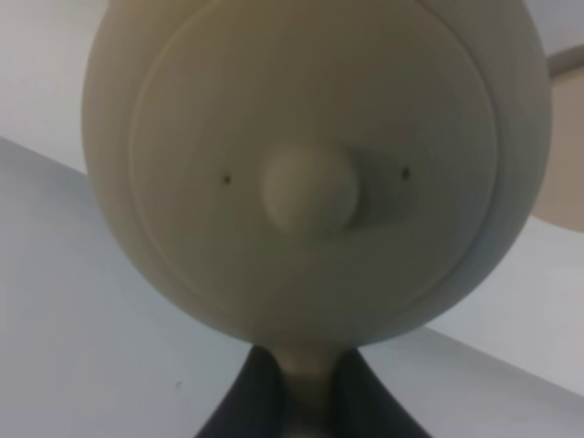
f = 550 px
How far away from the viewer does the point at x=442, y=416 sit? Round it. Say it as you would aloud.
Forty-seven centimetres

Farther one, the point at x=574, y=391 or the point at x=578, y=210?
The point at x=574, y=391

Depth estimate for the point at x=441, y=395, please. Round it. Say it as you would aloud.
Forty-seven centimetres

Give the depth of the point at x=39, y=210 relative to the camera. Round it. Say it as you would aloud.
Thirty-nine centimetres

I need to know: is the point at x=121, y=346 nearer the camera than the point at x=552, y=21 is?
No

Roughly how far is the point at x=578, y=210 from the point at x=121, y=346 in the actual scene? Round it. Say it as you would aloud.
Thirty-one centimetres

